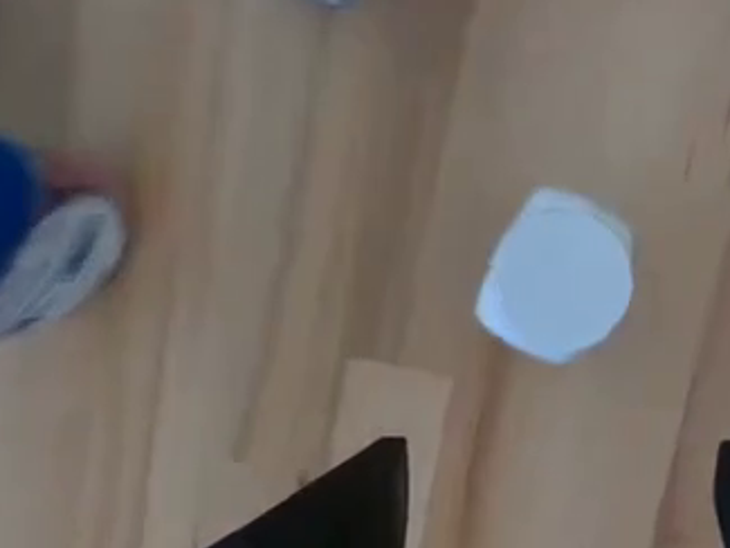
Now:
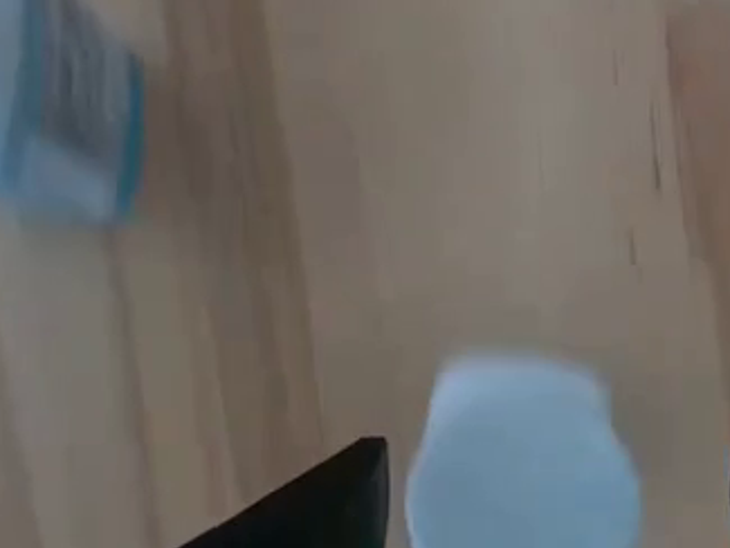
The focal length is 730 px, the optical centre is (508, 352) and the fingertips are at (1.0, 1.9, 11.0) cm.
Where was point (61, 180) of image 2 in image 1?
out of view
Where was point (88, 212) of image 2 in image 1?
out of view
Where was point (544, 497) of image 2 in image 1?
[576, 277]
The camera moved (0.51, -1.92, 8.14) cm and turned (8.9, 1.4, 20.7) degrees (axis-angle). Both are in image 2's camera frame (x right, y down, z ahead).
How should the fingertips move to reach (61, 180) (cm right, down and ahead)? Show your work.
In image 1: out of view, so can't triangulate
Depth ≈ 16.8 cm
Right of the camera = (x - centre x) × depth / focal length = (61 - 508) × 16.8 / 730 = -10.3 cm
Down from the camera = (y - centre y) × depth / focal length = (180 - 352) × 16.8 / 730 = -4.0 cm
From the fingertips = (right, down, depth) - fingertips = (-10.3, -4.0, 16.8) - (1.0, 1.9, 11.0) = (-11.3, -5.9, 5.8) cm
Between the fingers? no
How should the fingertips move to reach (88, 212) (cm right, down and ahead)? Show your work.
In image 1: out of view, so can't triangulate
Depth ≈ 18.9 cm
Right of the camera = (x - centre x) × depth / focal length = (88 - 508) × 18.9 / 730 = -10.9 cm
Down from the camera = (y - centre y) × depth / focal length = (212 - 352) × 18.9 / 730 = -3.6 cm
From the fingertips = (right, down, depth) - fingertips = (-10.9, -3.6, 18.9) - (1.0, 1.9, 11.0) = (-11.9, -5.5, 7.9) cm
Between the fingers? no
